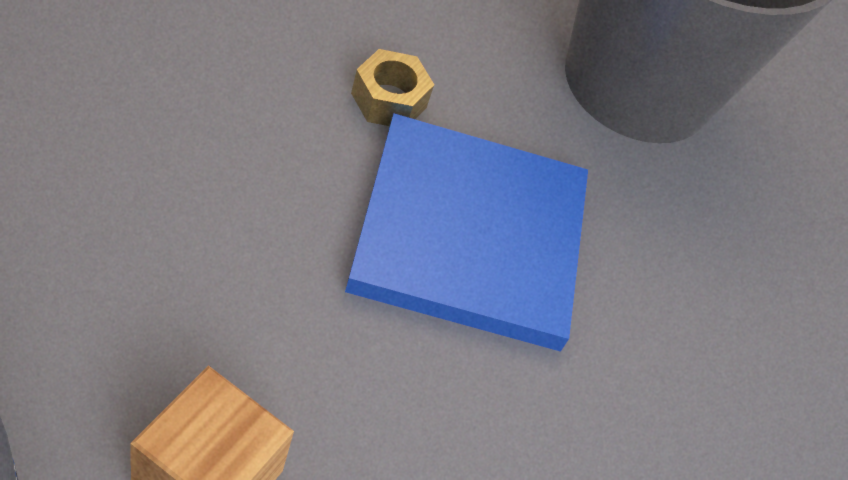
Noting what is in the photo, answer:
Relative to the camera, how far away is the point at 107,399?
1.035ft

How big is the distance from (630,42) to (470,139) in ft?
0.221

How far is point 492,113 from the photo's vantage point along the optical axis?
416 millimetres

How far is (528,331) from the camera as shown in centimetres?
35.4

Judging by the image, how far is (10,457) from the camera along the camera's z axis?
206 millimetres

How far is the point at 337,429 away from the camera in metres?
0.326

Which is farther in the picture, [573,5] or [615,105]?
[573,5]

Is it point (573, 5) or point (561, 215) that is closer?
point (561, 215)

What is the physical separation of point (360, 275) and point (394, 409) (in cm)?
4.6

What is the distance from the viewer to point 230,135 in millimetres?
382

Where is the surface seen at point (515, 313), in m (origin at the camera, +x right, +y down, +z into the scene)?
(0.030, 0.024, 0.354)

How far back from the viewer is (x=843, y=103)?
465mm

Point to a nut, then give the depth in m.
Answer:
(392,75), 0.408 m

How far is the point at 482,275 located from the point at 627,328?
56mm

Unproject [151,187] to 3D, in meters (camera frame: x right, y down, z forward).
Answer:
(-0.093, -0.018, 0.361)

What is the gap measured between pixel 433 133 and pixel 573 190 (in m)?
0.056

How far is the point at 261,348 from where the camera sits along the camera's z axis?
1.102 ft

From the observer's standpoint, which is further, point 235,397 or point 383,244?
point 383,244
